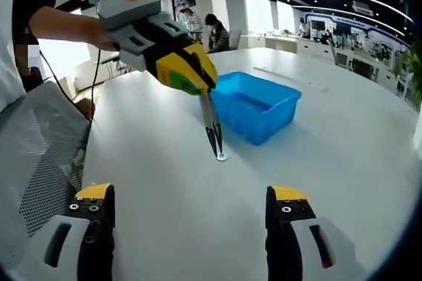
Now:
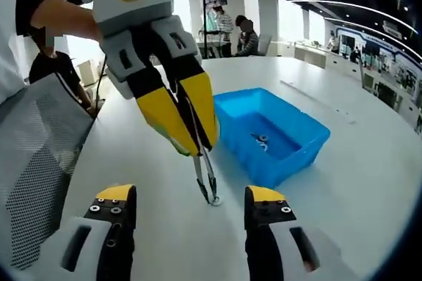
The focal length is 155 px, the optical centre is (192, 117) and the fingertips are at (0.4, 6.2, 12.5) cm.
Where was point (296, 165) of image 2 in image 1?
[279, 118]
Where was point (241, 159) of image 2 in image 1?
[232, 124]
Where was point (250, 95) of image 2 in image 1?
[230, 78]
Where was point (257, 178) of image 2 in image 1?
[249, 134]
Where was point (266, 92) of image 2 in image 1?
[244, 74]
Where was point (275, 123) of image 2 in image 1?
[255, 97]
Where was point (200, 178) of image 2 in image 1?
[209, 124]
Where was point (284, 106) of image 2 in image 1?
[260, 82]
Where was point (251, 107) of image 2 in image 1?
[232, 89]
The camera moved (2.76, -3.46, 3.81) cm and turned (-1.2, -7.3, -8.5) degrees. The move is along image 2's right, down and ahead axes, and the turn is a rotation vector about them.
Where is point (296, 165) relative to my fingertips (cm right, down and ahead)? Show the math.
Same point in image 1: (279, 118)
Lens distortion: too large to triangulate
Depth by eye ≈ 14.0 cm
Right of the camera ≈ 11.8 cm
Down from the camera ≈ 5.4 cm
Offset = (right, down, depth) − fingertips = (11.8, 5.4, 14.0) − (0.4, 6.2, 12.5) = (11.4, -0.8, 1.5) cm
If I closed now, would that point be between the fingertips? no
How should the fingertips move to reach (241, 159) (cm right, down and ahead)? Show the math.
Same point in image 1: (232, 124)
Lens distortion: too large to triangulate
Depth by eye ≈ 18.5 cm
Right of the camera ≈ 6.2 cm
Down from the camera ≈ 5.3 cm
Offset = (right, down, depth) − fingertips = (6.2, 5.3, 18.5) − (0.4, 6.2, 12.5) = (5.8, -0.9, 6.0) cm
If I closed now, would that point be between the fingertips? no
